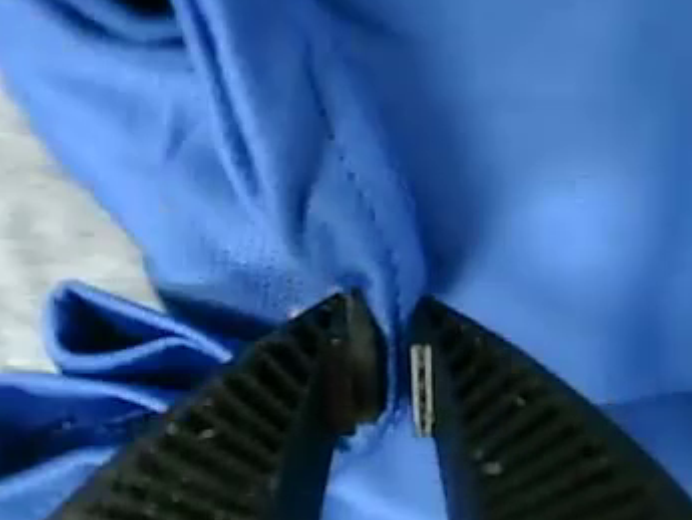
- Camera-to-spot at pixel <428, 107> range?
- 160 millimetres.
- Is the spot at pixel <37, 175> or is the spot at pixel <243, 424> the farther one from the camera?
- The spot at pixel <37, 175>.
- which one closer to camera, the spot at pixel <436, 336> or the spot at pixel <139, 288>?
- The spot at pixel <436, 336>.
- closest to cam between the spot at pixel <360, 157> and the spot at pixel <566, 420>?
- The spot at pixel <566, 420>.
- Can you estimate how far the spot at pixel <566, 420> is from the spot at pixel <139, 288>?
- 119 millimetres.
